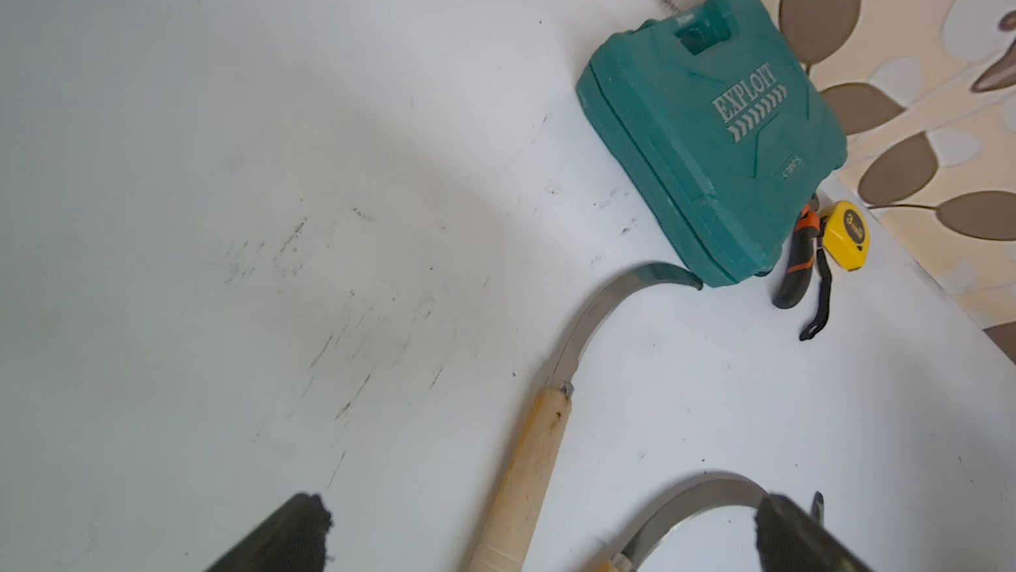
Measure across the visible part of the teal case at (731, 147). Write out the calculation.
True size: about 18.2 cm
Edge pixels: (649, 21), (789, 235)
Size in pixels = sqrt((789 - 649)^2 + (235 - 21)^2) = 256 px
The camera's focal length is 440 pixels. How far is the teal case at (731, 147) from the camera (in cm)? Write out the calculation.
Depth = focal length * true size / size in pixels = 440 * 18.2 / 256 = 31.3 cm
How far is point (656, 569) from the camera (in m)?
0.258
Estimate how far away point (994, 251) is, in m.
0.547
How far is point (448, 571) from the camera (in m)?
0.208
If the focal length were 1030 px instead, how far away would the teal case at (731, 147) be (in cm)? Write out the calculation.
Depth = focal length * true size / size in pixels = 1030 * 18.2 / 256 = 73.2 cm
